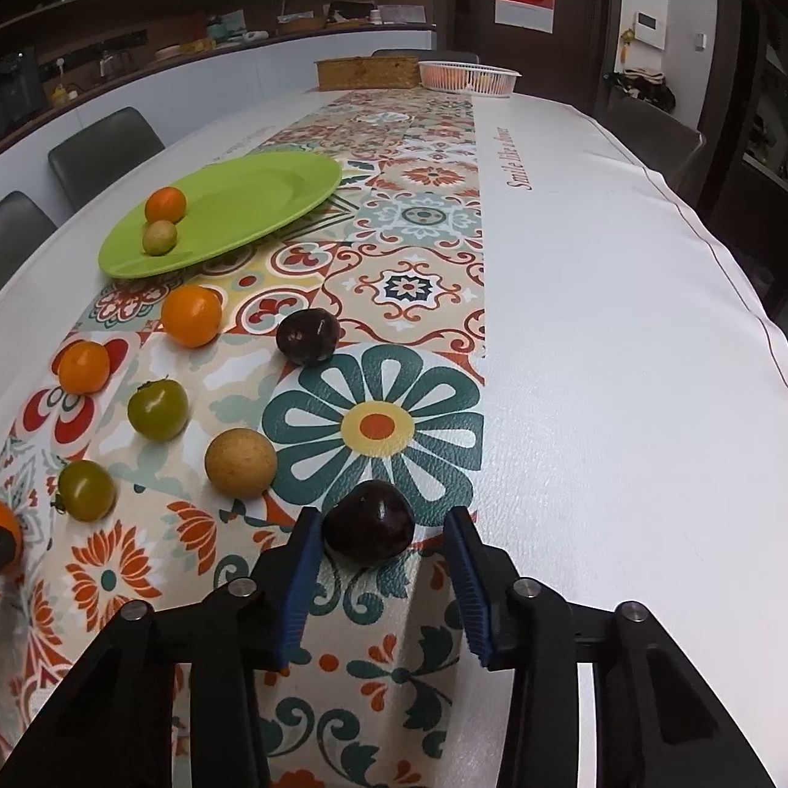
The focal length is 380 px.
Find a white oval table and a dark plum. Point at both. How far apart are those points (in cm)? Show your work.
White oval table: at (653, 361), depth ≈ 17.0 cm
Dark plum: at (369, 527), depth ≈ 11.0 cm
Offset across the image ≈ 16.8 cm
Depth offset = 17.0 - 11.0 = 6.0 cm
Total distance = √(offset across the image² + depth offset²) = √(16.8² + 6.0²) = 17.8 cm
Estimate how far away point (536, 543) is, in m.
0.124
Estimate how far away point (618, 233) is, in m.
0.248
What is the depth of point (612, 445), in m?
0.144
